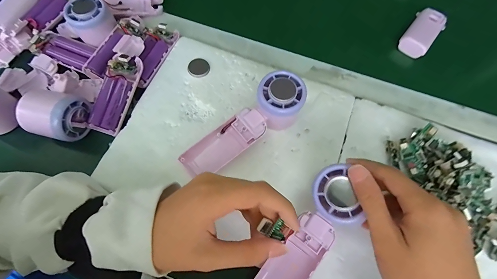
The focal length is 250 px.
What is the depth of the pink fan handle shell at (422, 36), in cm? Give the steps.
Opposite edges: (437, 11), (408, 56)
Physical size ≈ 8.7 cm
Apparent size = √((437 − 408)² + (56 − 11)²) = 54 px
Depth = focal length × physical size / apparent size = 250 × 8.7 / 54 = 40.3 cm
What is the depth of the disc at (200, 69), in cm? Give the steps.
Opposite edges: (187, 68), (210, 68)
Physical size ≈ 3.2 cm
Apparent size = 210 − 187 = 23 px
Depth = focal length × physical size / apparent size = 250 × 3.2 / 23 = 34.8 cm
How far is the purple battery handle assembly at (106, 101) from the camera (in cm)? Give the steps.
Opposite edges: (136, 56), (96, 130)
Physical size ≈ 10.8 cm
Apparent size = √((136 − 96)² + (130 − 56)²) = 84 px
Depth = focal length × physical size / apparent size = 250 × 10.8 / 84 = 32.1 cm
